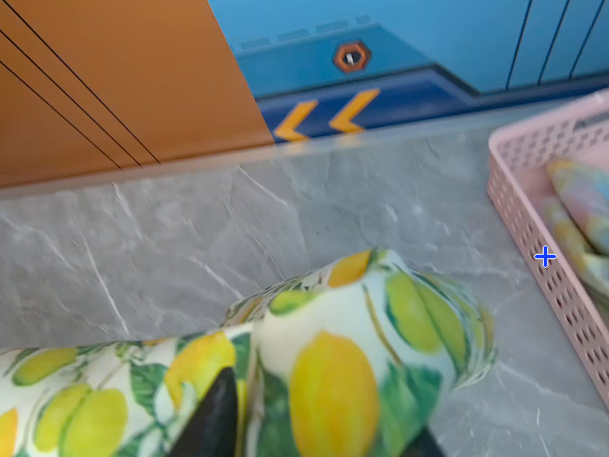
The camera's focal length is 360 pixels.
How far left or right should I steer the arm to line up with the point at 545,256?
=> right 21.6 centimetres
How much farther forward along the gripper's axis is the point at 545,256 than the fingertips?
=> 20.5 centimetres
